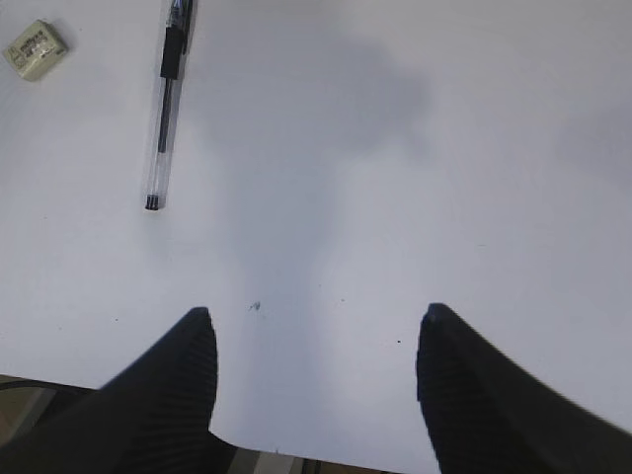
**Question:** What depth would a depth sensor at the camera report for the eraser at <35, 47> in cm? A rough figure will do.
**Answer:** 30 centimeters

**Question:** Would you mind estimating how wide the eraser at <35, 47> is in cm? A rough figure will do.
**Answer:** 3 centimeters

